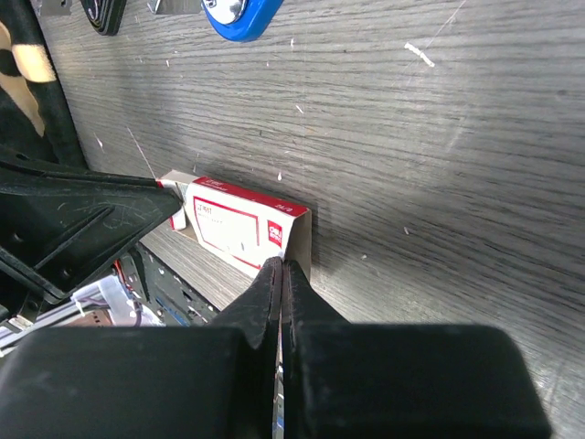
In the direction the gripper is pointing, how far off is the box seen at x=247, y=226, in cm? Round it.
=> Looks like 2 centimeters.
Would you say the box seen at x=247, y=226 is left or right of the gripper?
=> Left, that's it.
